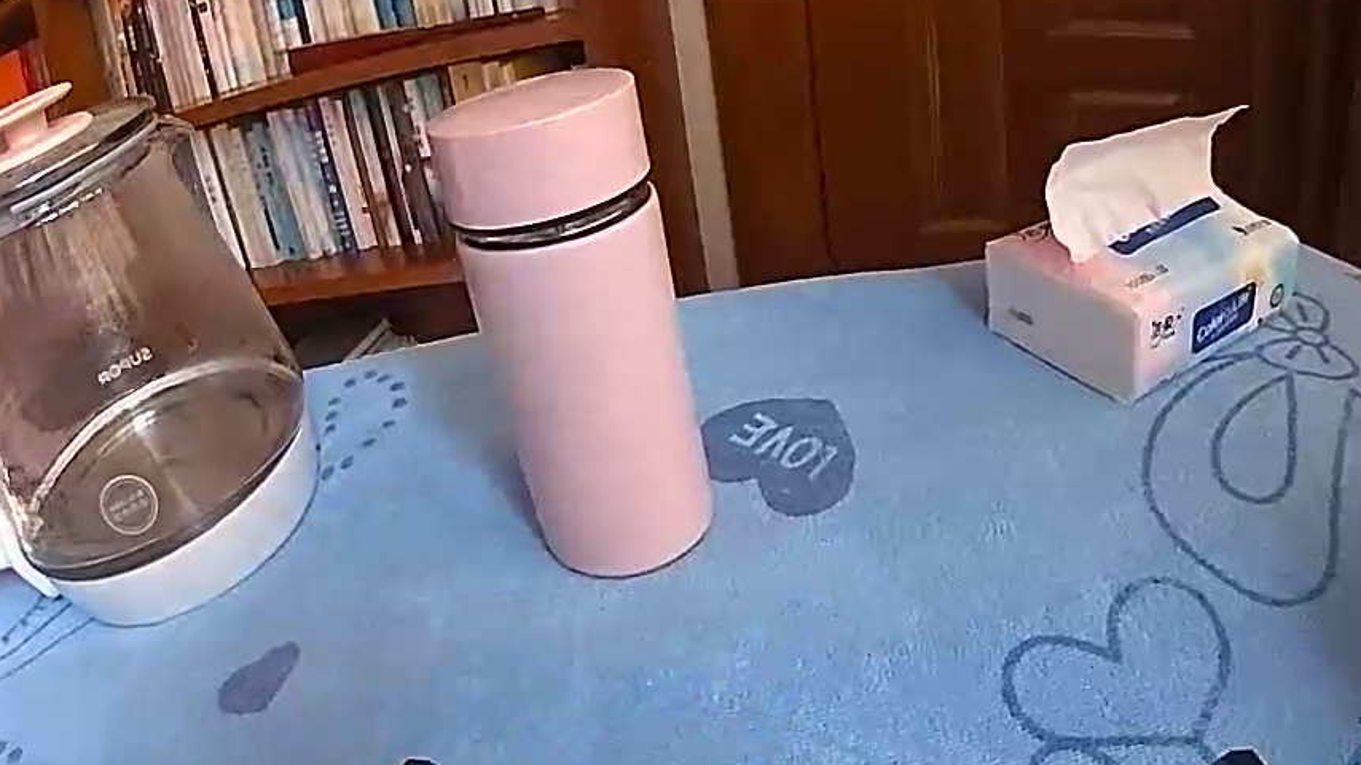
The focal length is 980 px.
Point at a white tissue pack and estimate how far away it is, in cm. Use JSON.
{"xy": [1143, 305], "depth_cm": 37.4}
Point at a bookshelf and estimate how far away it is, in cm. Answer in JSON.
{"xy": [282, 2], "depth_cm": 95.0}
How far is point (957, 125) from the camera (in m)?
1.153
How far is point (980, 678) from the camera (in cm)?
28.5
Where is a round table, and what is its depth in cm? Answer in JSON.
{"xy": [808, 719], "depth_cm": 27.8}
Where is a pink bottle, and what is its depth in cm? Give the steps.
Location: (577, 321)
Opposite edges: (487, 346), (676, 308)
Apparent span = √((676 − 487)² + (346 − 308)²) = 193 px
True span ≈ 6.1 cm
Distance = focal length × true span ÷ apparent span = 980 × 6.1 ÷ 193 = 31.0 cm
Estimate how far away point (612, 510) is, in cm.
32.4
